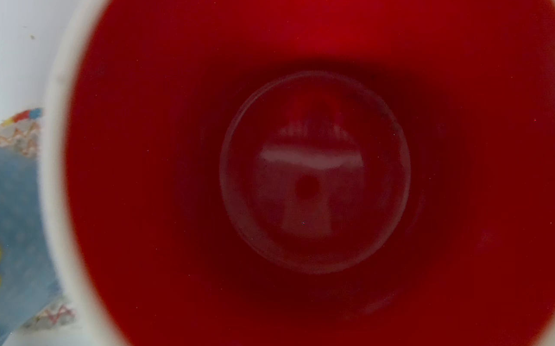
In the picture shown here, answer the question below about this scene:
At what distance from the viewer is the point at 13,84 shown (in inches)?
6.65

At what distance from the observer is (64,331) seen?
0.16 m

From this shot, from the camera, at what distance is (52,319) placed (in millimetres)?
155

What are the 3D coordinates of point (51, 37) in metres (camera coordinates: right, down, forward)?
(-0.122, -0.070, 0.168)

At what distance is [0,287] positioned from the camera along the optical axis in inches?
3.77

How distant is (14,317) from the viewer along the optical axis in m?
0.11

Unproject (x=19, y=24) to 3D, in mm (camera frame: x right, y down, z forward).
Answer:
(-141, -77, 171)

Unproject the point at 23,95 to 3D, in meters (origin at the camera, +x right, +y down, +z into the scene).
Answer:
(-0.134, -0.039, 0.167)

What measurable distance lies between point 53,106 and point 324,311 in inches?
3.47

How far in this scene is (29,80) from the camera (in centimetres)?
16.8

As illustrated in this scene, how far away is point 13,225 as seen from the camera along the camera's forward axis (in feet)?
0.33

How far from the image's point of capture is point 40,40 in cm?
16.8

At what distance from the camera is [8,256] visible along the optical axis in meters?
0.10
